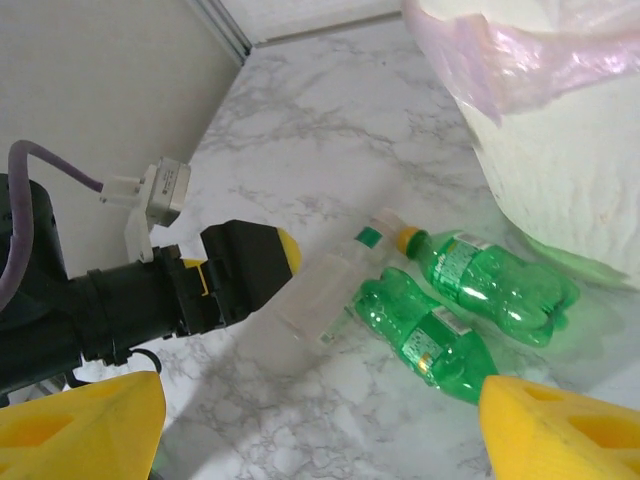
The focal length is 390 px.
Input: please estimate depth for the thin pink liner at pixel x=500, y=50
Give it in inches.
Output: Its depth is about 5.9 in.
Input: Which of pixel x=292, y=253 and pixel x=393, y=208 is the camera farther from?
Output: It would be pixel x=393, y=208.
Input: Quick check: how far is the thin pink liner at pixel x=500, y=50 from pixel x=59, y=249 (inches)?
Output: Roughly 9.0 in.
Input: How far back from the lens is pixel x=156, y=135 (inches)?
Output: Approximately 28.9 in.
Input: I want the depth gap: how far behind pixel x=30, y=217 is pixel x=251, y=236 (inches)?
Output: Pixel x=251, y=236 is farther by 2.8 in.
